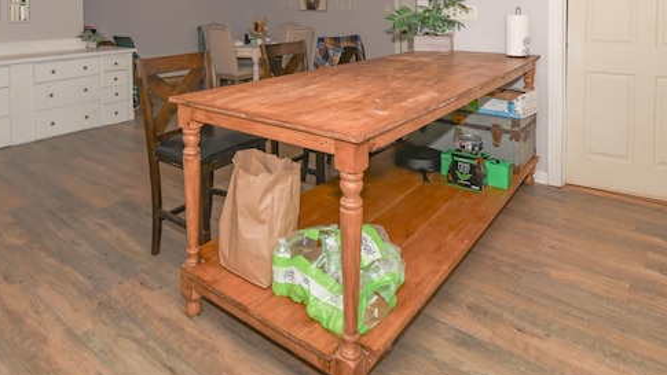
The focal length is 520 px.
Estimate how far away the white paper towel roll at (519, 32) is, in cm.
323.0
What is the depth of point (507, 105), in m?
3.144
